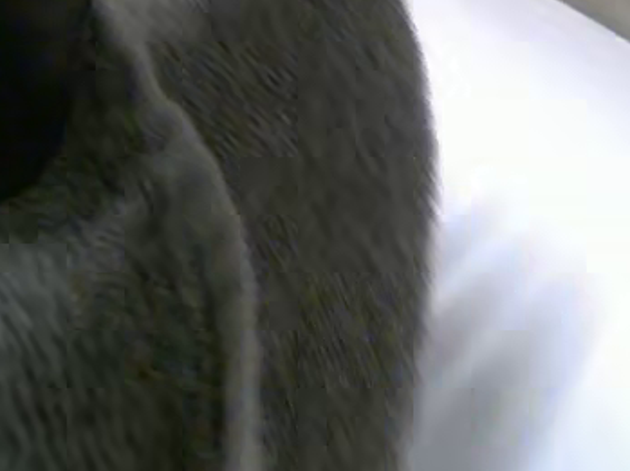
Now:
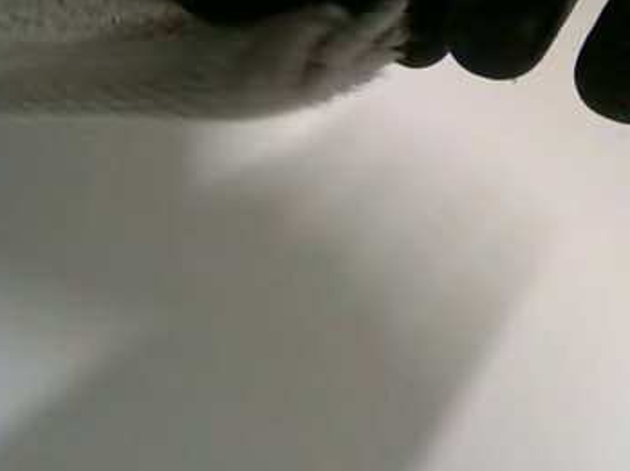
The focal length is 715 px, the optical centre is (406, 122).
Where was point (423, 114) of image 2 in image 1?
[577, 274]
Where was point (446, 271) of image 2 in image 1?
out of view
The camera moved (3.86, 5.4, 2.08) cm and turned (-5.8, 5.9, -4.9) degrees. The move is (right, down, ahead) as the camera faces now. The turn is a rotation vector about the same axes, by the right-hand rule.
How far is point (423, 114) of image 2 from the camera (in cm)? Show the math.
Match in image 1: (577, 274)
Lens distortion: small
Corrected for the turn = (577, 274) rotated by (5.8, -5.9, 4.9) degrees = (489, 208)
Parallax in y = 208 - 114 = 94 px
Pixels from centre = 208 - 122 = 86 px
Depth = (focal length * move down - pixels from centre * move ahead) / parallax = (715 * 5.4 - 86 * 2.08) / 94 = (3861 - 178.88) / 94 = 3682.12 / 94 = 39.2 cm
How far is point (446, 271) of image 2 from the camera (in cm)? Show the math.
Match in image 1: out of view, so can't triangulate
Depth: about 31.7 cm
